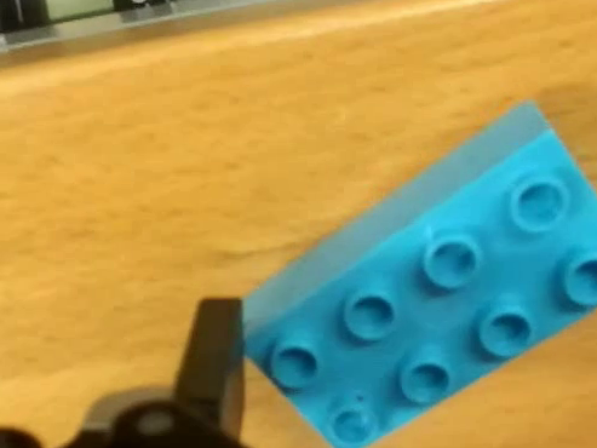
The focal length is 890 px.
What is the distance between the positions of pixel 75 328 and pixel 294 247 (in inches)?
1.96

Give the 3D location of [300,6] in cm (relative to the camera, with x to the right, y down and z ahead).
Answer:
(0.1, -4.1, 17.4)

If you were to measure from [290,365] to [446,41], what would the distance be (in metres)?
0.068

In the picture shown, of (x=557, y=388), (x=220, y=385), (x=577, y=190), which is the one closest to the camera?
(x=220, y=385)

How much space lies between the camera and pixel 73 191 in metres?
0.177

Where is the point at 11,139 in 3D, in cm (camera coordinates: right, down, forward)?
(-5.5, -1.6, 17.3)

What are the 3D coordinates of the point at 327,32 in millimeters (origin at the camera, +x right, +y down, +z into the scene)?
(6, -35, 168)

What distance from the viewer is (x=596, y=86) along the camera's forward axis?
0.173 metres

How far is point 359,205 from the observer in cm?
18.0

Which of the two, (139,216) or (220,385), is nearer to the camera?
(220,385)

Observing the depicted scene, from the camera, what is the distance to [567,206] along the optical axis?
15.6cm

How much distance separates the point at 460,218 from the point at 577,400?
6.9 cm

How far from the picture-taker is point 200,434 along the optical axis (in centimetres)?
11.1

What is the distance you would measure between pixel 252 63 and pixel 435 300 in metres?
0.056

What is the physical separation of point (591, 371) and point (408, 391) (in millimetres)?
56

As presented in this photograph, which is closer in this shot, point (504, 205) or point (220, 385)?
point (220, 385)

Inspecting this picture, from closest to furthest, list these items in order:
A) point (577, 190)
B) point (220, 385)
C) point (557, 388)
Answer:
1. point (220, 385)
2. point (577, 190)
3. point (557, 388)

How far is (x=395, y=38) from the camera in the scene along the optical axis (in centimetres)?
16.8

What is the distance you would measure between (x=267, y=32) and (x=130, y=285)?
5.9cm

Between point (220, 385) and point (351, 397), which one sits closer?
point (220, 385)

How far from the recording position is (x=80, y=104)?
0.561ft

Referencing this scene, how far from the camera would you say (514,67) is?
0.561 ft

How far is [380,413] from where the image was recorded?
0.558ft
